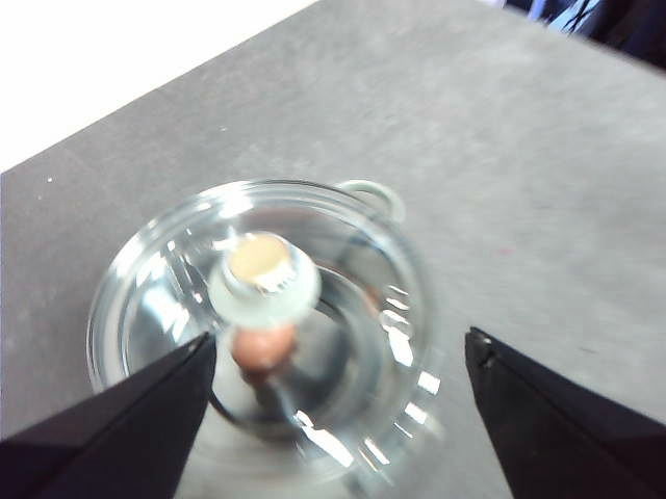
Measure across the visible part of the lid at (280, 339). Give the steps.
Actual size ≈ 23.8 cm
Edges: (87, 339), (438, 339)
Size in pixels = 438 − 87 = 351 px
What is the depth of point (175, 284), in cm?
37.5
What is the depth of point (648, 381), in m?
0.451
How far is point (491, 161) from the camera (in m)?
0.615
